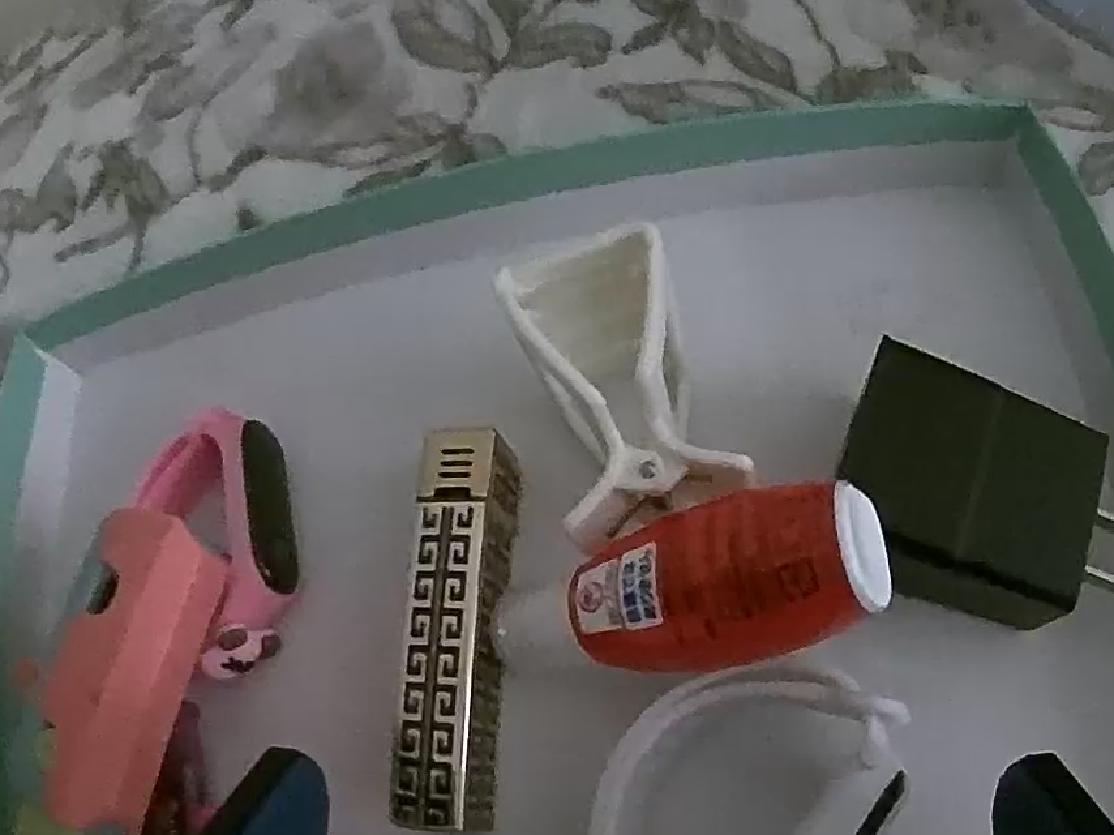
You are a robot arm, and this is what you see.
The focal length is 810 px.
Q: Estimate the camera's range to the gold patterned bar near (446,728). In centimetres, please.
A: 14.2 centimetres.
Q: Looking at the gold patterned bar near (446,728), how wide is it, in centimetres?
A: 1.7 centimetres.
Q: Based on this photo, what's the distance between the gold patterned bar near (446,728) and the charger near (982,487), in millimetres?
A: 108 millimetres.
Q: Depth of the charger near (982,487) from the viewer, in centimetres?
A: 13.7 centimetres.
